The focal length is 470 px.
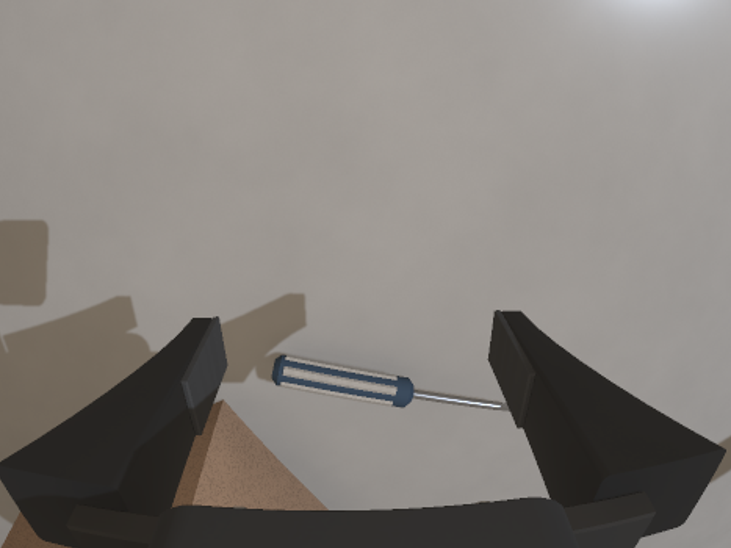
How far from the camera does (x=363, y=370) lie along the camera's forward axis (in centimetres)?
22.5

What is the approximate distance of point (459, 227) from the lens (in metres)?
0.204

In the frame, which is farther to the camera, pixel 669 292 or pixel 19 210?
pixel 669 292

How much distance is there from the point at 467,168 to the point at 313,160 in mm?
64

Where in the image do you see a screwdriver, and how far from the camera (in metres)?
(360, 384), 0.220 metres

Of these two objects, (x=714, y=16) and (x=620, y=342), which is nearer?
(x=714, y=16)

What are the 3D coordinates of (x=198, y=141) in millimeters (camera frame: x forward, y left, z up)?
(183, 69, 55)

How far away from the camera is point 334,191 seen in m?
0.195

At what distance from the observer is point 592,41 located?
170mm

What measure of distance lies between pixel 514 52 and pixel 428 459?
22.1cm

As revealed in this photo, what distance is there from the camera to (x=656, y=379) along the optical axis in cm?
25.0

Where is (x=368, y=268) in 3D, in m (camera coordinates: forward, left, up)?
(0.211, -0.001, 0.002)

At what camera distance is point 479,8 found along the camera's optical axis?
0.540 feet

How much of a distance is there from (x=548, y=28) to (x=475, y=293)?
0.124 metres

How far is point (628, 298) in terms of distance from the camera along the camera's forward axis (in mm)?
224

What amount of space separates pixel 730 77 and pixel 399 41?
0.558 feet

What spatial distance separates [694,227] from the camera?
0.208 metres
